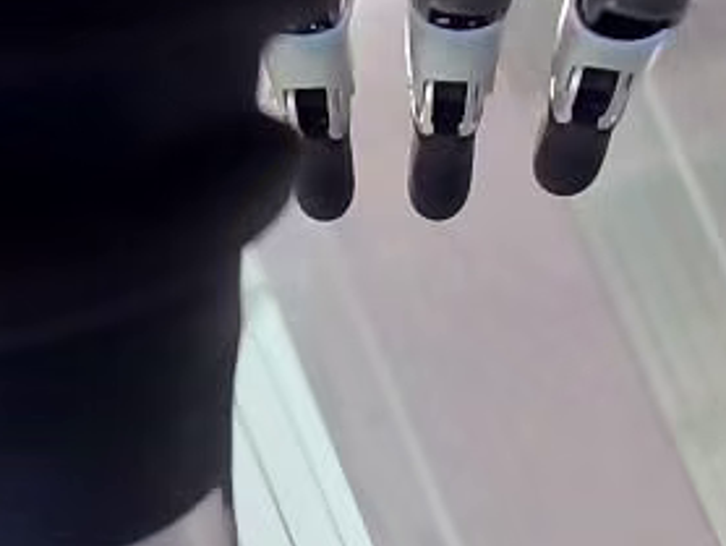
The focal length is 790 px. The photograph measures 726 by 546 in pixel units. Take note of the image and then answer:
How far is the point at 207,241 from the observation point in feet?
0.178

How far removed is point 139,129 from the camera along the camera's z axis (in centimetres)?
5.2

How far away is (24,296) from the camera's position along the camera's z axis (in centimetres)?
4.8

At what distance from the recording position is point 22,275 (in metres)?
0.048

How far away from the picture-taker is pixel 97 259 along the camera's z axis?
5.0 centimetres

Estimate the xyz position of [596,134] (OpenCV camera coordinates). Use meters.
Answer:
(0.055, -0.032, 0.191)

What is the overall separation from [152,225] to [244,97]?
0.011 metres

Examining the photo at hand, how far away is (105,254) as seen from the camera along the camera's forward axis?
0.164 feet

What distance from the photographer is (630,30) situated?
0.511ft

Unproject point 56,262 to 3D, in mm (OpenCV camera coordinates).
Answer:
(-19, -1, 49)

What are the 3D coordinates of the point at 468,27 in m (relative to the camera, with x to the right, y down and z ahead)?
(0.018, -0.042, 0.145)

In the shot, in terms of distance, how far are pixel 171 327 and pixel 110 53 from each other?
0.018 metres

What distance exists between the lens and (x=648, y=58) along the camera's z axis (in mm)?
166

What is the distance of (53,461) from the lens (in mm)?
57

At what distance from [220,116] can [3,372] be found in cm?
2.3

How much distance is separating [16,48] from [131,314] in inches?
0.68
